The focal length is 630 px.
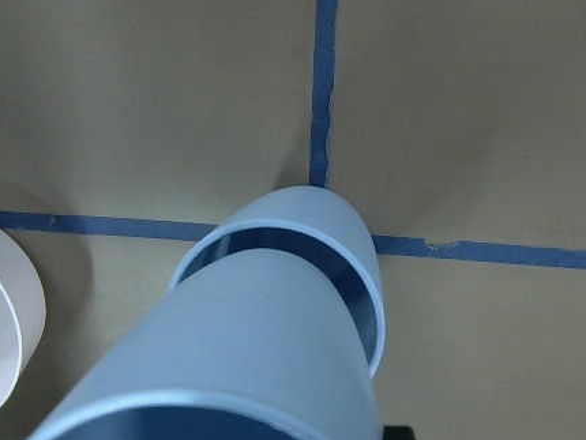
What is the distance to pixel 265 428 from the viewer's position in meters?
0.199

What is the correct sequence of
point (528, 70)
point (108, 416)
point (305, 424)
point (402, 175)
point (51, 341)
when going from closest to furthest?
point (305, 424) → point (108, 416) → point (528, 70) → point (402, 175) → point (51, 341)

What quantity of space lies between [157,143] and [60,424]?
0.207 metres

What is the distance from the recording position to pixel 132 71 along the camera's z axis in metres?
0.308

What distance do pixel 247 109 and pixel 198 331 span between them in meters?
0.176

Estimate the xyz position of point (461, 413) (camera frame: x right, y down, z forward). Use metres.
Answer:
(0.089, 0.102, 0.328)

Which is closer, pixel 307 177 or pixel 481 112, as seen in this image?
pixel 481 112

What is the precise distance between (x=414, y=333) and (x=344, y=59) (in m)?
0.140

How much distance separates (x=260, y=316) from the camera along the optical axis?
0.510 ft

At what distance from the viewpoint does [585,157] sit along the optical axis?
28.3 centimetres

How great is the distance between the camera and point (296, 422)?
0.121 m

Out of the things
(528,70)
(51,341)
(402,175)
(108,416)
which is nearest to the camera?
(108,416)

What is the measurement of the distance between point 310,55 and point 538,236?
137mm

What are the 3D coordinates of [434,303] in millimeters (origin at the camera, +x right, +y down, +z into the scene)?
(71, 42, 313)

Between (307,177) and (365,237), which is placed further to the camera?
(307,177)

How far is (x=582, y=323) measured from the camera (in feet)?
0.997

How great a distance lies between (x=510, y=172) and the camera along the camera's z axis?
0.290 m

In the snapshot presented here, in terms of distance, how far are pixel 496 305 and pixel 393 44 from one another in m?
0.136

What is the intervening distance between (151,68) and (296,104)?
0.071 m

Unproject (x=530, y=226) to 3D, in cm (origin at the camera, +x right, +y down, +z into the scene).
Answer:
(11.3, 0.3, 29.6)

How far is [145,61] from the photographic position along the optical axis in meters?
0.306

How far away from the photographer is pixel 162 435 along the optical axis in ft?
0.613

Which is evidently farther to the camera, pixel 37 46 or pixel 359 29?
pixel 37 46
